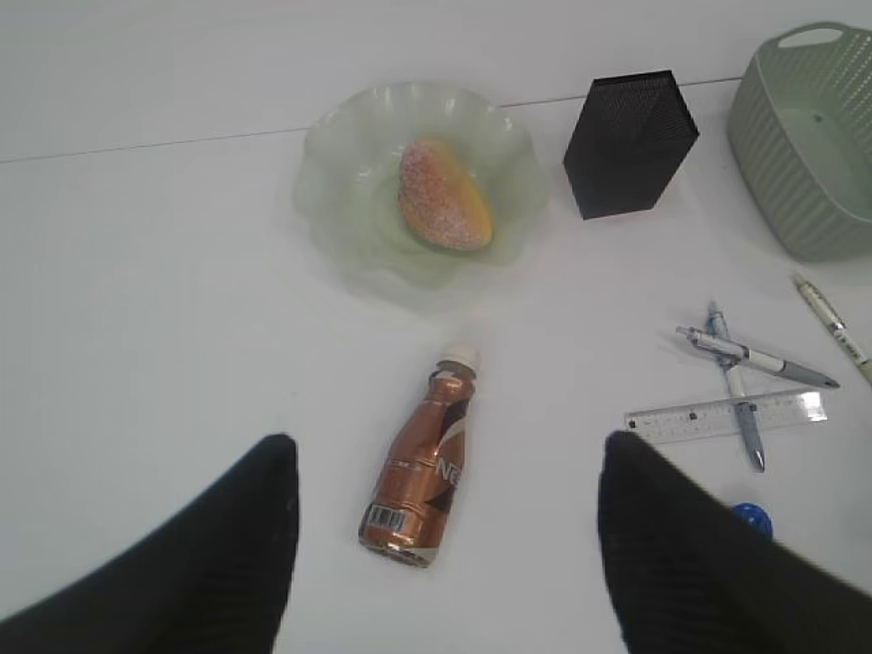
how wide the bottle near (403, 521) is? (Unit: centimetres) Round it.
about 5 cm
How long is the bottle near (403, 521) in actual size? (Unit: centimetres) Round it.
about 16 cm
